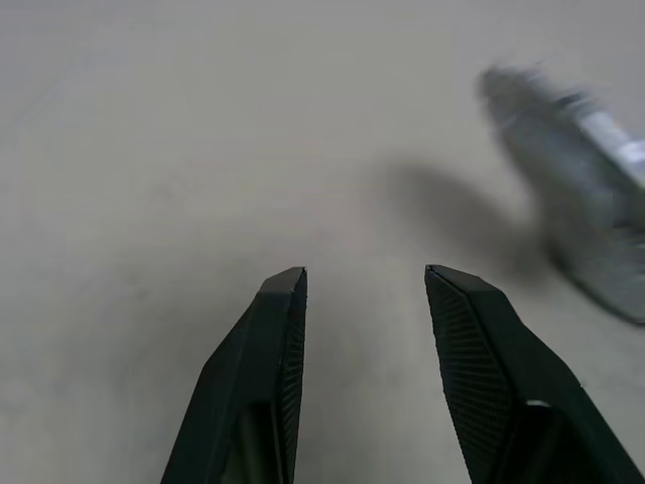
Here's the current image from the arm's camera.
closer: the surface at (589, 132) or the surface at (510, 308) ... the surface at (510, 308)
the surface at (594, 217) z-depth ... 11.9 centimeters
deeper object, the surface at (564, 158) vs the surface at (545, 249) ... the surface at (545, 249)
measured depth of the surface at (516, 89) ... 12.3 centimeters
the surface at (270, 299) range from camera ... 7.8 centimeters
